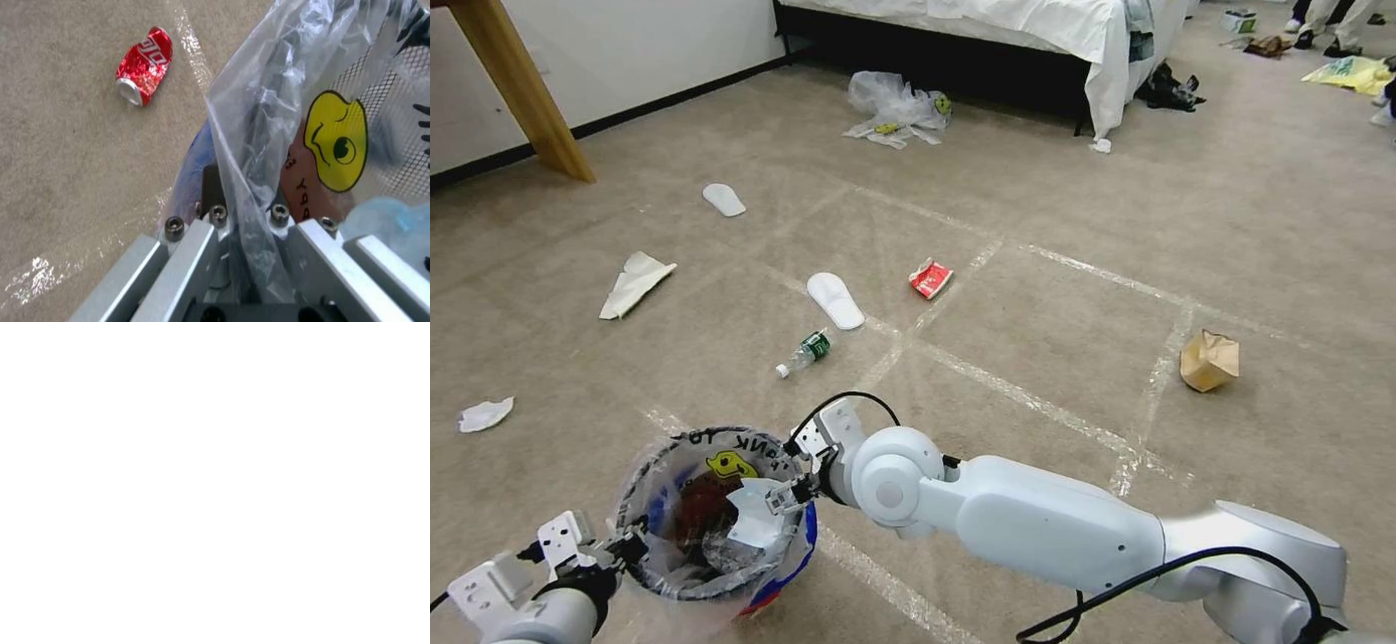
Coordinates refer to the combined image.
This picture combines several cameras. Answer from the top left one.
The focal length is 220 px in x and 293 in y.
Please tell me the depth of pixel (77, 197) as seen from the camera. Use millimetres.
357 millimetres
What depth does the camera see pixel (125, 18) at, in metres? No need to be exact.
0.48 metres
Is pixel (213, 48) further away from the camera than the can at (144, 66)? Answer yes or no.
yes
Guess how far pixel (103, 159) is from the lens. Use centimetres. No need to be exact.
38 centimetres
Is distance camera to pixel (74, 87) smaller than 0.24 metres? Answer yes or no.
no
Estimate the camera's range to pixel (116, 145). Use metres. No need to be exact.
0.40 metres
